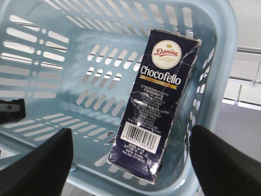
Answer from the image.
true width of the box near (x=157, y=98) = 4.1 centimetres.
the box near (x=157, y=98) depth (from camera) = 16.6 centimetres.
length estimate for the box near (x=157, y=98) = 11.9 centimetres.
